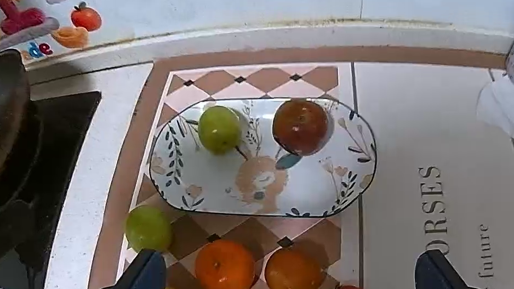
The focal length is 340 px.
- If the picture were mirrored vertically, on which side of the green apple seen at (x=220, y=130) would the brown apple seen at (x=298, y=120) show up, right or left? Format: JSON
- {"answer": "right"}
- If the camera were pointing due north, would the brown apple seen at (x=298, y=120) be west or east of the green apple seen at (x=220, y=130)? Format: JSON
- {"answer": "east"}
